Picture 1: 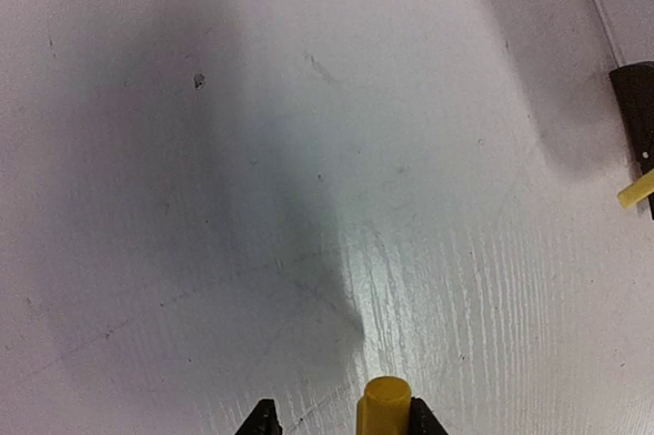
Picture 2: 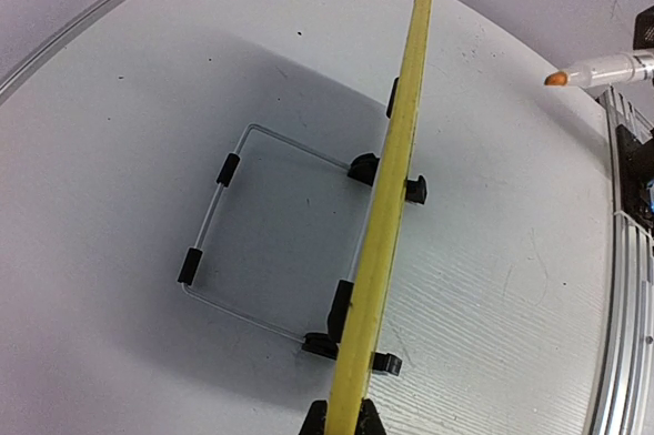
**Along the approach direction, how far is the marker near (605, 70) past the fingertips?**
roughly 3.1 cm

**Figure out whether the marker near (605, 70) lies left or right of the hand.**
right

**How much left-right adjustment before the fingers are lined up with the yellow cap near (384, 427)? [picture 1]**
0.9 cm to the right

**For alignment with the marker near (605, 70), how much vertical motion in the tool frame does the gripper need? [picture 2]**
9.0 cm up

